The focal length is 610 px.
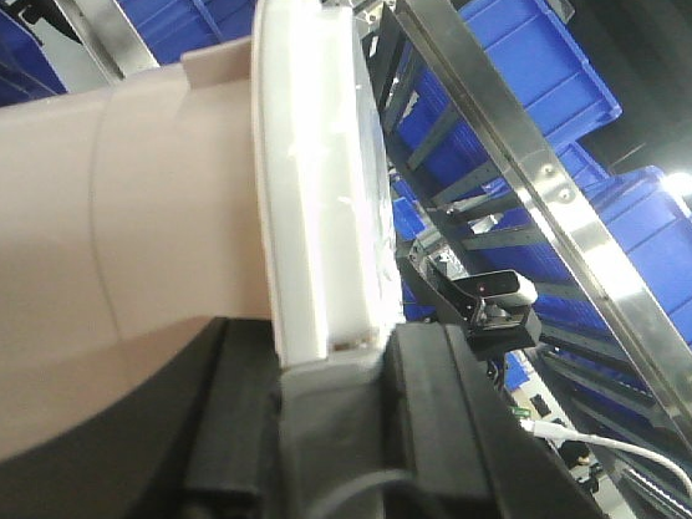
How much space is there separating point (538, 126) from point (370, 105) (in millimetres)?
905

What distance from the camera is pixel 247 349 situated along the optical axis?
0.318 feet

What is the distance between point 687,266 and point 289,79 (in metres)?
1.091

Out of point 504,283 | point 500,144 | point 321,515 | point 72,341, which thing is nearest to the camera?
point 321,515

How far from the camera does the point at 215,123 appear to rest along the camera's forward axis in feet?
0.412

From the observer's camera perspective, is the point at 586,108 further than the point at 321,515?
Yes

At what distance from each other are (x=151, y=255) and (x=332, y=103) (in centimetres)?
4.9

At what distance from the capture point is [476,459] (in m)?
0.077

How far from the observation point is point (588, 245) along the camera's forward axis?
0.987 meters

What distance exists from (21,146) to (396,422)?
101 mm

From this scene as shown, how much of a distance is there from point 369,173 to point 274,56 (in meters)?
0.027

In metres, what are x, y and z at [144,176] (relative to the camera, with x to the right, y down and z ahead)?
(-0.042, -0.017, 0.126)

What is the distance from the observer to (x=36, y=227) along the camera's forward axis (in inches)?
5.12

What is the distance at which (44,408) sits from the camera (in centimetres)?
12.1

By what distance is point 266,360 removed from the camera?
0.094 m

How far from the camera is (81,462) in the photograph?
2.64 inches

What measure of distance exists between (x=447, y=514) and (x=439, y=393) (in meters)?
0.019

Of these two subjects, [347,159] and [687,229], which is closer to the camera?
[347,159]

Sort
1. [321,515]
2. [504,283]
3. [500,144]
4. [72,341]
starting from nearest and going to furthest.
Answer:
[321,515]
[72,341]
[504,283]
[500,144]

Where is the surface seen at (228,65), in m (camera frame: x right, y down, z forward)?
(-0.024, -0.039, 0.122)

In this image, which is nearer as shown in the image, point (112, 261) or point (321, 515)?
point (321, 515)

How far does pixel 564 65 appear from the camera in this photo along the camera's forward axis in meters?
0.993

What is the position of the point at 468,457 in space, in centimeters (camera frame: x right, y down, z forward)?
(1.5, 2.4, 7.7)
